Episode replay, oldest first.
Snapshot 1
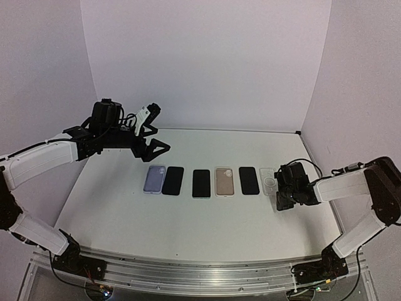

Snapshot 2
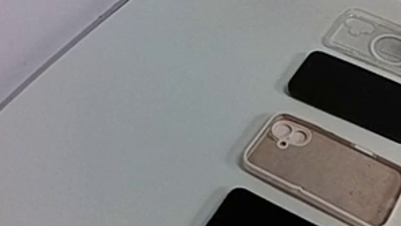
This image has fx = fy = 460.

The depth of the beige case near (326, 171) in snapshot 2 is 425 mm.
